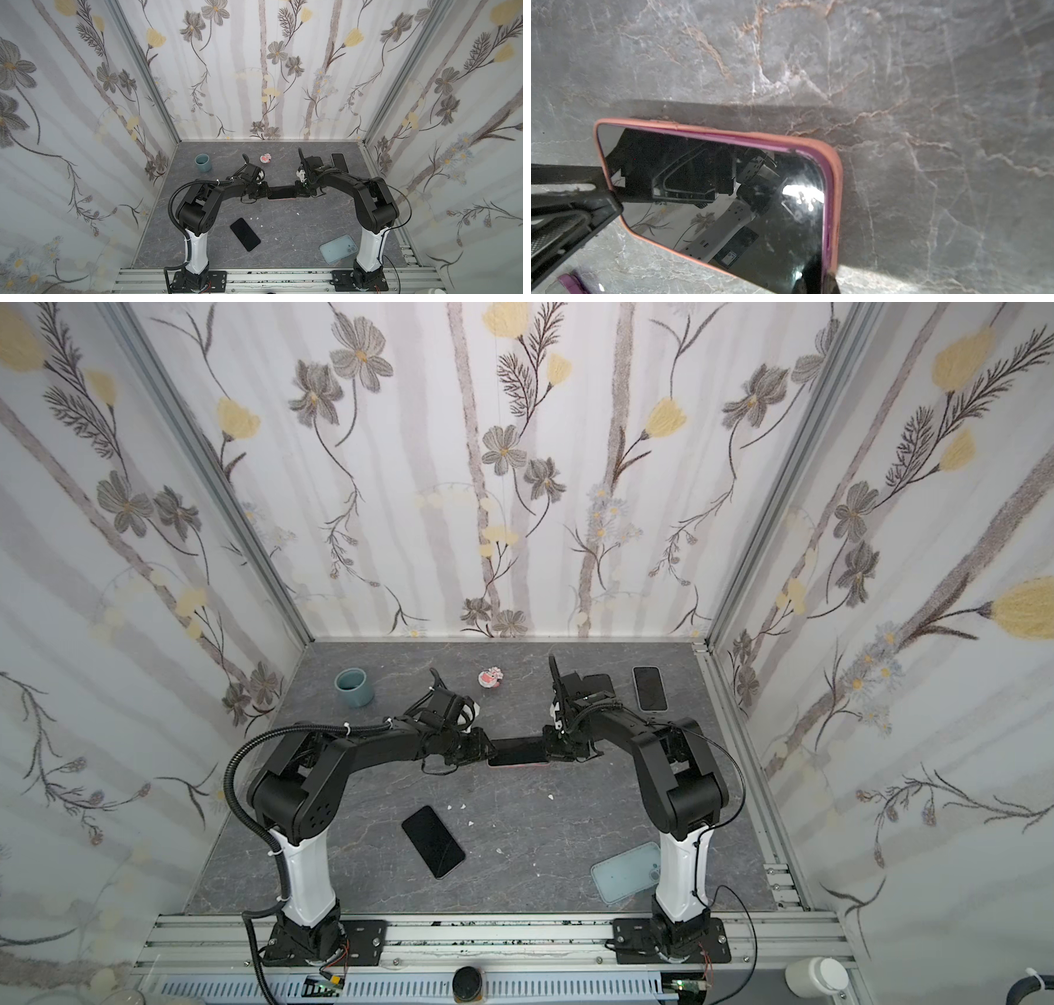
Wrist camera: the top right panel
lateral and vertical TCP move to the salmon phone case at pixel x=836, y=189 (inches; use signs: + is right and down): (0.4, -1.6)
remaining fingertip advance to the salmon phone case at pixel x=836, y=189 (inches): 0.6
